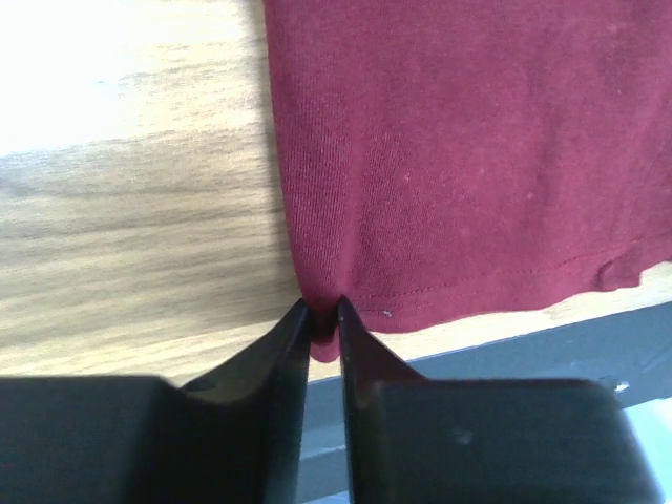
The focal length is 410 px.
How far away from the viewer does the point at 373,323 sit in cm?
16.3

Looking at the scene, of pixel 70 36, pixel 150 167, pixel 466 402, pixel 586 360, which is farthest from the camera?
pixel 586 360

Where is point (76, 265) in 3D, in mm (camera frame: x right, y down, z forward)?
(-76, 2, 117)

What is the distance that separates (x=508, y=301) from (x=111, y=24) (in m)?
0.170

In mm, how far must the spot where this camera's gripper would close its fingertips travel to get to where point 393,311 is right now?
30

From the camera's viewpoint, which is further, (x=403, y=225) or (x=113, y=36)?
(x=403, y=225)

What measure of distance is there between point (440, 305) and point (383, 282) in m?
0.033

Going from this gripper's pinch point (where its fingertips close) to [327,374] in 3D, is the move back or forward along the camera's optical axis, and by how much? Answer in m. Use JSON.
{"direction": "forward", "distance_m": 0.037}

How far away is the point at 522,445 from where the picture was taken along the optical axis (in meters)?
0.030

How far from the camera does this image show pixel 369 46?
0.331 feet

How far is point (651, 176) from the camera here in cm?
15.9

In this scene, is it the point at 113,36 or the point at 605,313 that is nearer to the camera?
the point at 113,36

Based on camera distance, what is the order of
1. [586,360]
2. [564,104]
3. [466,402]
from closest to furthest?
1. [466,402]
2. [564,104]
3. [586,360]

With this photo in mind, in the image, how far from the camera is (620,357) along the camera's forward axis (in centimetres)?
27.1

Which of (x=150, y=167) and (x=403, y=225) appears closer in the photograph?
(x=150, y=167)

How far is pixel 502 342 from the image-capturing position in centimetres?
21.4

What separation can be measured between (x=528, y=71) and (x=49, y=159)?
130 millimetres

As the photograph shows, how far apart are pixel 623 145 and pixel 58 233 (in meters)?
0.181

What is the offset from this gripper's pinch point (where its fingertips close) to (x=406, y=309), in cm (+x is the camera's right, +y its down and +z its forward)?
(3.3, 0.4, 1.3)

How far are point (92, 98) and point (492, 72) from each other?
0.103 meters

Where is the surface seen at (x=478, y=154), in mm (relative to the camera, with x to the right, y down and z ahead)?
(44, -33, 131)

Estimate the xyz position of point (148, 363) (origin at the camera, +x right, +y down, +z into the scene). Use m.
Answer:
(-0.070, 0.039, 0.151)

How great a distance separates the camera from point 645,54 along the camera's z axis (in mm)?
123

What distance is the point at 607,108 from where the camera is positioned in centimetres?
13.2

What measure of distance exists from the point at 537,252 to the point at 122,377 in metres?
0.163

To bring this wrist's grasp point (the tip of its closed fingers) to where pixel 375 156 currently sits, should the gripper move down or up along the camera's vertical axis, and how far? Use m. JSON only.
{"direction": "up", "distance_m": 0.046}

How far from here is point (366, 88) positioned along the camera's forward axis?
0.108m
